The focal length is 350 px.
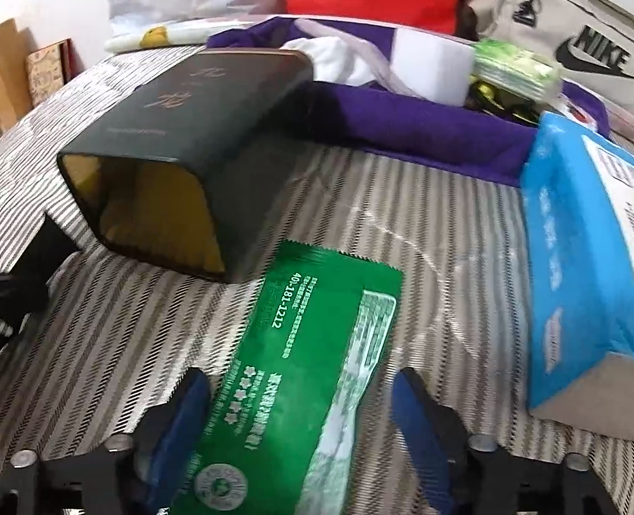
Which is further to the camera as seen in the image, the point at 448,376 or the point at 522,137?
the point at 522,137

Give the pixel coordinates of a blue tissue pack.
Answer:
[616,285]

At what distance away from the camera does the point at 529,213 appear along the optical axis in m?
0.170

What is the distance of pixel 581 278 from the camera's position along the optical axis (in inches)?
3.71

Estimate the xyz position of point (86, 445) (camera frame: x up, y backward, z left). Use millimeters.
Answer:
(-70, -96, 87)

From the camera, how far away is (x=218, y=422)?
0.107 metres

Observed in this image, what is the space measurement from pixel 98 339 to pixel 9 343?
60 mm

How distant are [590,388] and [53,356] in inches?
8.21

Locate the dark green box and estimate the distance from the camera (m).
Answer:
(186,148), 0.102 m

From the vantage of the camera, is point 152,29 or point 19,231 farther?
point 152,29

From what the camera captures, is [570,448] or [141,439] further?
[570,448]

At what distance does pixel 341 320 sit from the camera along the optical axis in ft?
0.442

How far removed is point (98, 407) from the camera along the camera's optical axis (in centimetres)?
10.7

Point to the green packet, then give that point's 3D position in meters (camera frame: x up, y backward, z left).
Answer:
(293, 409), at (-0.052, -0.112, 0.008)

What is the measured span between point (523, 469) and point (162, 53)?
51.2 centimetres

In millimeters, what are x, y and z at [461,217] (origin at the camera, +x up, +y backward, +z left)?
(22, -178, -79)

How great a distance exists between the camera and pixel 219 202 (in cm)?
11.5

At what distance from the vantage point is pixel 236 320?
5.28 inches

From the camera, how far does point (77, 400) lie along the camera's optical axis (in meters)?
0.108

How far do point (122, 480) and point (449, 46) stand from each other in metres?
0.283
